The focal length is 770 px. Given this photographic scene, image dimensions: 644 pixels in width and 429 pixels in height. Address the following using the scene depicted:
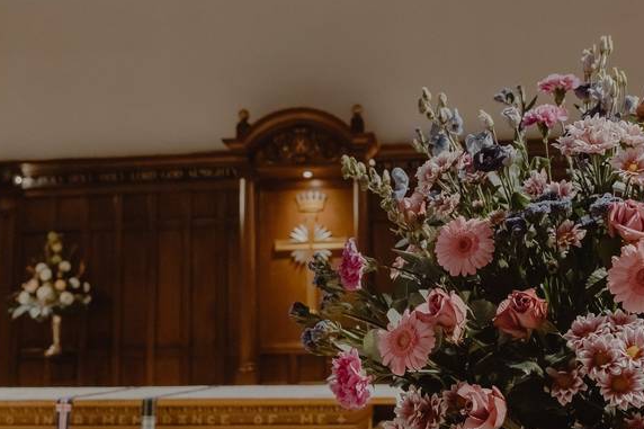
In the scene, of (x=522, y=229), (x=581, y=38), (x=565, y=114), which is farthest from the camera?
(x=581, y=38)

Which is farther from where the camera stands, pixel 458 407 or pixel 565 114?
pixel 565 114

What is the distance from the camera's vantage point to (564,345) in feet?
3.31

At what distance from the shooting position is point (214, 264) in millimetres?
7384

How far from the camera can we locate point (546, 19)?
7.11m

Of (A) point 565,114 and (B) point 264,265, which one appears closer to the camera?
(A) point 565,114

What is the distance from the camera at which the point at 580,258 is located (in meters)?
1.05

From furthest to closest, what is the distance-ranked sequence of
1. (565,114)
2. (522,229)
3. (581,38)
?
(581,38)
(565,114)
(522,229)

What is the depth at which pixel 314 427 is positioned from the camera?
3.25 meters

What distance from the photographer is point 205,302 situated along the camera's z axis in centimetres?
734

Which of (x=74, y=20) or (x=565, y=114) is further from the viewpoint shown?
(x=74, y=20)

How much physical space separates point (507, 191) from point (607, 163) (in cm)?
15

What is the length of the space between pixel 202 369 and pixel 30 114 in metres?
3.05

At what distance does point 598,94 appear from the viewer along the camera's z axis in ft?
3.75

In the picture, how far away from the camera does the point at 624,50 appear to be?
6.91 meters

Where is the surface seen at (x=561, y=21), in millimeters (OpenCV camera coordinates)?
(2216, -1783, 7083)

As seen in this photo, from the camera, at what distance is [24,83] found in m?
8.03

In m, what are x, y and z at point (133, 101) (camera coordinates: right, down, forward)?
(-1.80, -1.08, 7.79)

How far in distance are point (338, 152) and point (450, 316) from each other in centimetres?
609

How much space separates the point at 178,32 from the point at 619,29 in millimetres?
4190

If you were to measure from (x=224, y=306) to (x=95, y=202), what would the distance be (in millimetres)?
1645

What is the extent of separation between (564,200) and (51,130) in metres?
7.53

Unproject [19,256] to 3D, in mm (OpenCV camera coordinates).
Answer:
(-2888, 414, 7768)
